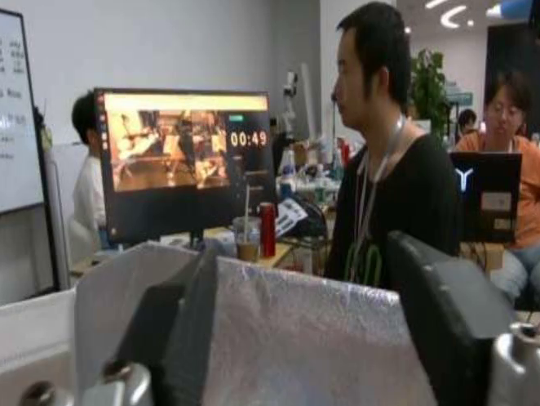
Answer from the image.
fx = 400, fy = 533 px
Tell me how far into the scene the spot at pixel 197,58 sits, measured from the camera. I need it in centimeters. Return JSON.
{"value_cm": 436.1}

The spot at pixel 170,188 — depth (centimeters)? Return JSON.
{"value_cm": 133.9}

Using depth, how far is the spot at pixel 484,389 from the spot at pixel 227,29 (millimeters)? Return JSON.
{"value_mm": 5115}

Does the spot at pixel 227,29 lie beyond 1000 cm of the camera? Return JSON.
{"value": false}

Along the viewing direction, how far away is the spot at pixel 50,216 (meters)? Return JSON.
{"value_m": 2.683}

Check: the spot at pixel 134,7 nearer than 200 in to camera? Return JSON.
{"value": true}

